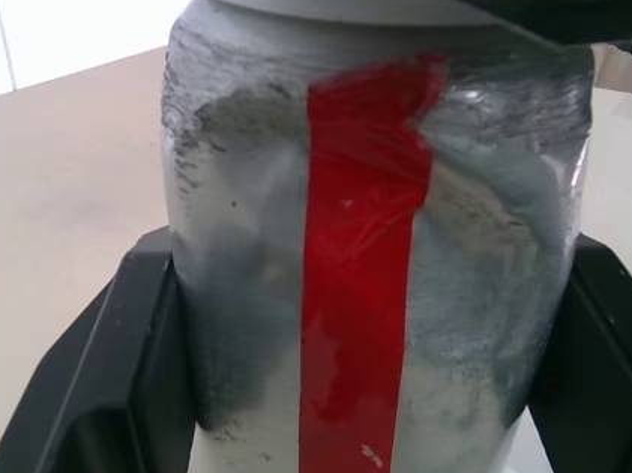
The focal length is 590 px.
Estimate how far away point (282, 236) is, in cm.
6.1
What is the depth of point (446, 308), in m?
0.063
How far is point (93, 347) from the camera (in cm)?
6.4
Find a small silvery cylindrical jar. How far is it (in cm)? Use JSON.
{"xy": [436, 230], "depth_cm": 5.9}
